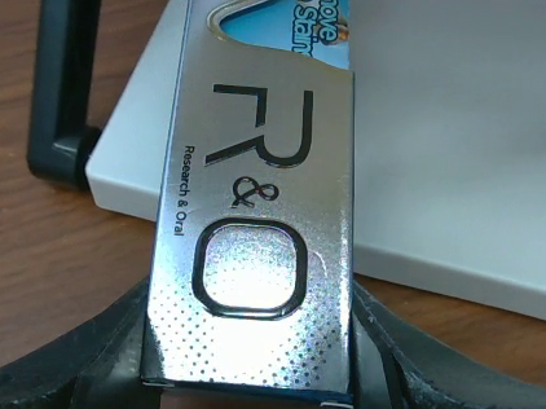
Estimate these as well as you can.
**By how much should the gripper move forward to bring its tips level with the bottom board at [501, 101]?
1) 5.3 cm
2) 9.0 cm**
2) 9.0 cm

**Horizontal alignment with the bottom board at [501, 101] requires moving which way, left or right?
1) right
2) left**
1) right

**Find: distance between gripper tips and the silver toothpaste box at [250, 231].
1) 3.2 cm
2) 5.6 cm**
1) 3.2 cm

